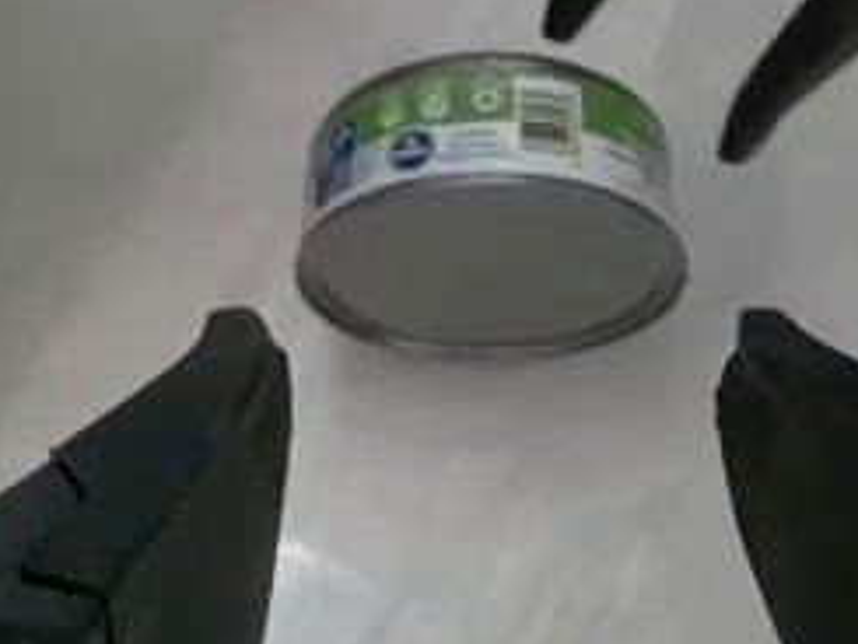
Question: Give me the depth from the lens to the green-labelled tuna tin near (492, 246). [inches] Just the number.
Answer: 10.0

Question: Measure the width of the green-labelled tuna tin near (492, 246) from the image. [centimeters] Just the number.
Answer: 7.9

